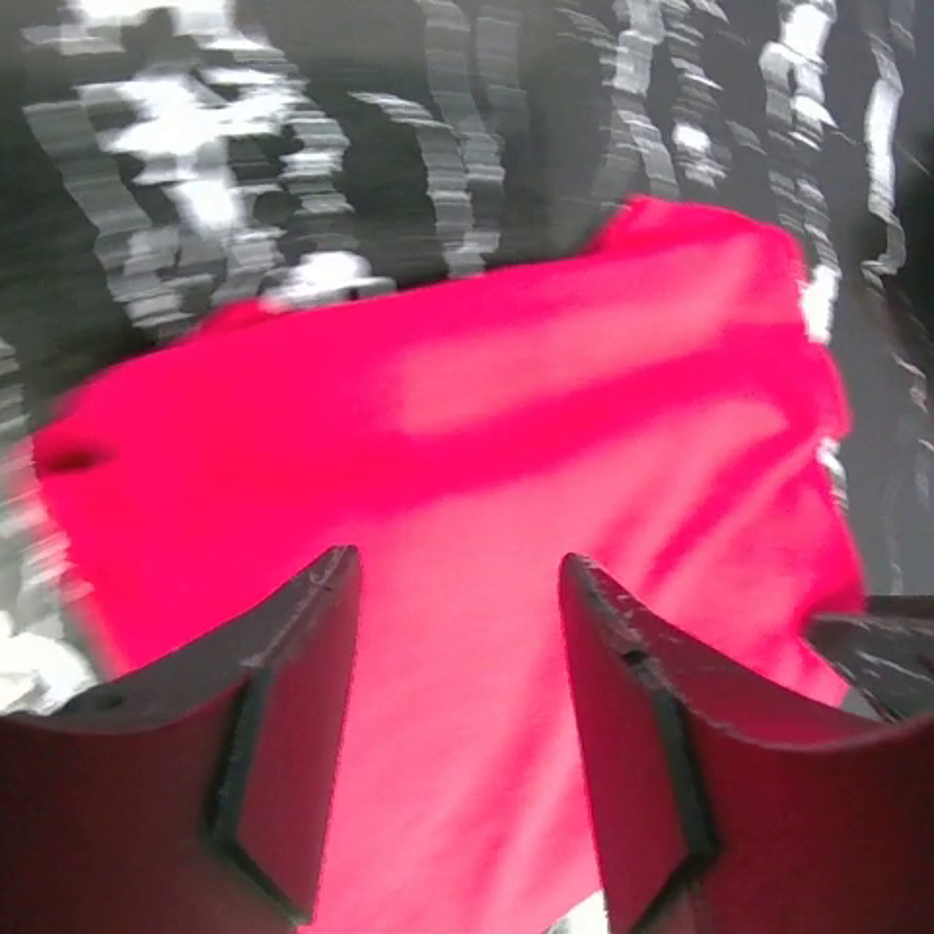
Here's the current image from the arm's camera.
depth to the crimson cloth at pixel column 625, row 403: 9 in.
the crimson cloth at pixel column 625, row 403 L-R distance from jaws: Right: 2 in.
